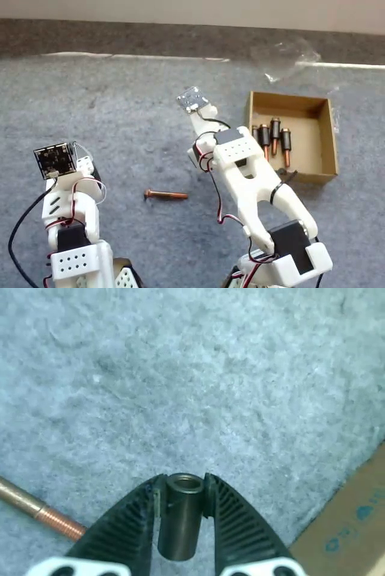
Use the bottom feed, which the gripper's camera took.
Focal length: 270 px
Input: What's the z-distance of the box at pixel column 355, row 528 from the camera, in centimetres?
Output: The camera is 13.0 cm from the box at pixel column 355, row 528.
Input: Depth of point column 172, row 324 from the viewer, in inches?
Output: Point column 172, row 324 sits about 5.6 in away.
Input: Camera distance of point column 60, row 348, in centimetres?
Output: The camera is 14.1 cm from point column 60, row 348.
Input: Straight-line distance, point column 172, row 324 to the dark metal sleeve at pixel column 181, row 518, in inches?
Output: Around 3.8 in.
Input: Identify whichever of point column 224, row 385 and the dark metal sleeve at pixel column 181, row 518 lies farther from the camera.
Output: It's point column 224, row 385.
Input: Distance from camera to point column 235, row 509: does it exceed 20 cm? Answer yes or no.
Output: No.
